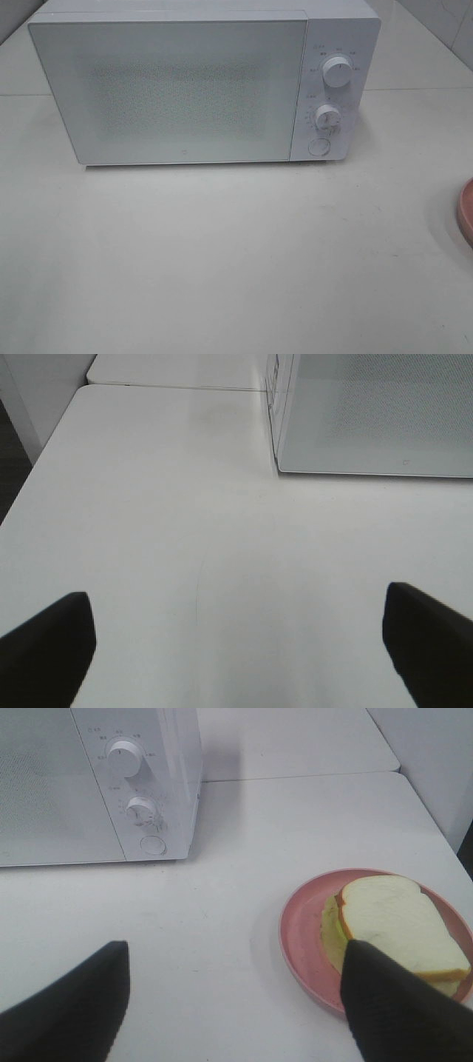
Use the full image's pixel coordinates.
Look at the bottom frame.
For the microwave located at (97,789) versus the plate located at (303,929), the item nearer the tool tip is the plate.
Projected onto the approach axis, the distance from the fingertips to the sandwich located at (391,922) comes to 24.6 cm.
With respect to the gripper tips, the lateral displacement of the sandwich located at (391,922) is 17.1 cm to the right.
